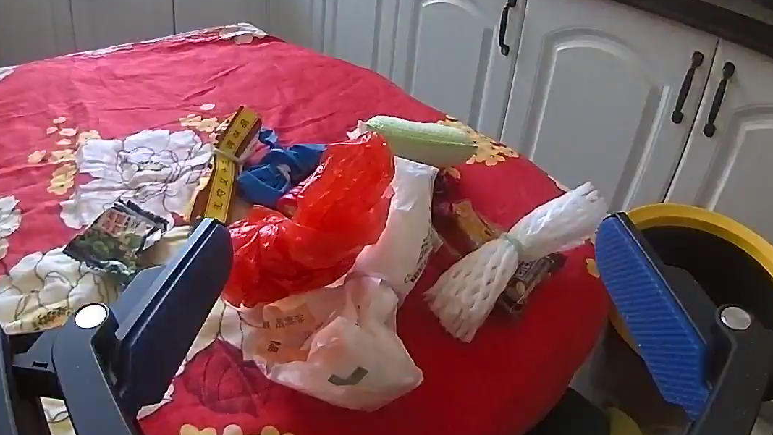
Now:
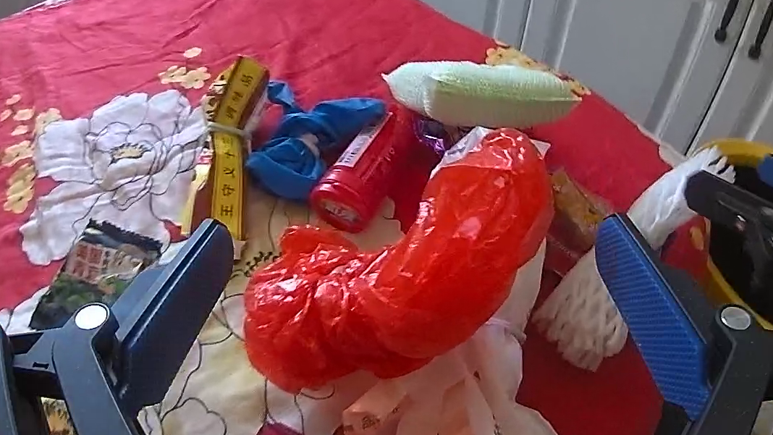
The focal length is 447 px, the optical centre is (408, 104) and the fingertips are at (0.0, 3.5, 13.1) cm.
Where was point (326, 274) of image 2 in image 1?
[269, 223]
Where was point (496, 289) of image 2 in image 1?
[354, 224]
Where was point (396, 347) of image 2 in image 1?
[299, 258]
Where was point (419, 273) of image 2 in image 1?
[312, 205]
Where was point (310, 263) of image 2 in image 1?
[262, 221]
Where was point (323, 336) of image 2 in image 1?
[260, 258]
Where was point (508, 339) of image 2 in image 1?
[385, 288]
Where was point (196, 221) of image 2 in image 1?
[195, 213]
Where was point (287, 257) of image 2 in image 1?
[250, 220]
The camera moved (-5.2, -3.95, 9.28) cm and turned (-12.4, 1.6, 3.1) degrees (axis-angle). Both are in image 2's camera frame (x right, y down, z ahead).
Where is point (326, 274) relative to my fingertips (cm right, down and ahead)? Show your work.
Match in image 1: (269, 223)
Lens distortion: small
With the camera's turn undone = (269, 223) rotated by (12.4, -1.6, -3.1) degrees = (264, 132)
Disparity in y = 132 - 274 = -142 px
Pixels from centre = 132 - 104 = 28 px
Depth = (focal length * move down - pixels from centre * move ahead) / disparity = (447 * (-3.95) - 28 * 9.28) / (-142) = (-1765.65 - 259.84) / (-142) = -2025.49 / (-142) = 14.3 cm
Right of the camera: about -2.8 cm
Down from the camera: about 5.8 cm
Offset = (right, down, depth) - fingertips = (-2.8, 5.8, 14.3) - (0.0, 3.5, 13.1) = (-2.8, 2.3, 1.2) cm
Between the fingers? no
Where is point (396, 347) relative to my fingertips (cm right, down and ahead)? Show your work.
Match in image 1: (299, 258)
Lens distortion: noticeable, but triangulation still works here
With the camera's turn undone = (299, 258) rotated by (12.4, -1.6, -3.1) degrees = (297, 162)
Disparity in y = 162 - 347 = -185 px
Pixels from centre = 162 - 104 = 58 px
Depth = (focal length * move down - pixels from centre * move ahead) / disparity = (447 * (-3.95) - 58 * 9.28) / (-185) = (-1765.65 - 538.24) / (-185) = -2303.89 / (-185) = 12.5 cm
Right of the camera: about -0.4 cm
Down from the camera: about 7.6 cm
Offset = (right, down, depth) - fingertips = (-0.4, 7.6, 12.5) - (0.0, 3.5, 13.1) = (-0.4, 4.1, -0.6) cm
Between the fingers? no
